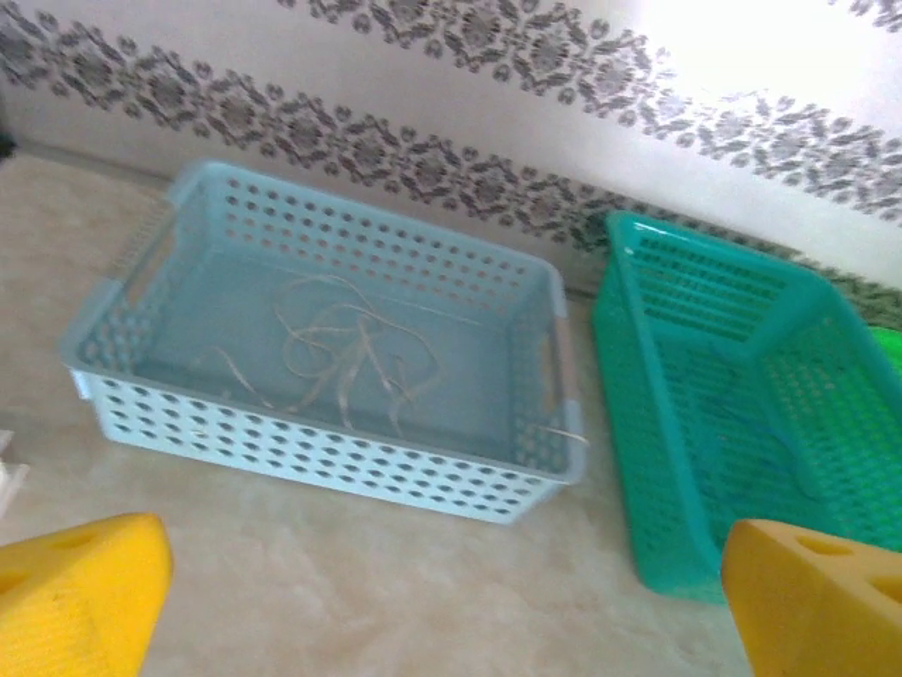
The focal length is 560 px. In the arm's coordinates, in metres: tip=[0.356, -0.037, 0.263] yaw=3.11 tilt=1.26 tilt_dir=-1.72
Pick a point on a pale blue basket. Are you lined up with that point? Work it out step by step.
Pale blue basket: at (323, 452)
Spot straight below the gripper: below the image
Error right in the image ≈ -0.006 m
Error up in the image ≈ 0.138 m
Image right, in the arm's axes = (cos(yaw), sin(yaw)) = (cos(3.11), sin(3.11)) = (-1.000, 0.032)
Image up, in the arm's axes = (-sin(yaw), cos(yaw)) = (-0.032, -1.000)
Move = error right · image right + error up · image up = -0.006 · (-1.000, 0.032) + 0.138 · (-0.032, -1.000) = (0.002, -0.138) m
New position = tip + move = (0.356, -0.037) + (0.002, -0.138) = (0.358, -0.175) m
Distance to move = √(0.002² + (-0.138)²) = 0.138 m
Lined up (within 0.02 m)? 0.138 ≥ 0.02, so no
